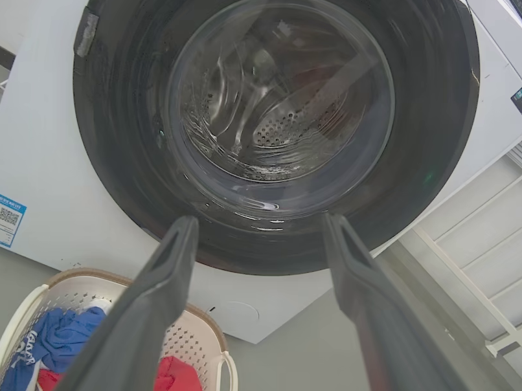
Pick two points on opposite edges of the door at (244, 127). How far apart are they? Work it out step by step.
True size ≈ 49.1 cm
Opposite edges: (78, 127), (470, 127)
Size in pixels = 470 - 78 = 392 px
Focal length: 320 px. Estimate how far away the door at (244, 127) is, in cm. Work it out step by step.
Distance = focal length × true size / size in pixels = 320 × 49.1 / 392 = 40.1 cm
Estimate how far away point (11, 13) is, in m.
0.805
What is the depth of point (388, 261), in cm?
177.3
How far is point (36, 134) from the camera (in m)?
0.417
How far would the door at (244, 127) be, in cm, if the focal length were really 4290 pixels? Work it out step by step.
Distance = focal length × true size / size in pixels = 4290 × 49.1 / 392 = 537.3 cm
